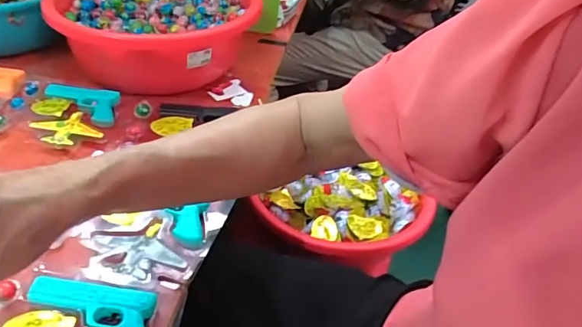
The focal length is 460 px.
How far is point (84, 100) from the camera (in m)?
0.616
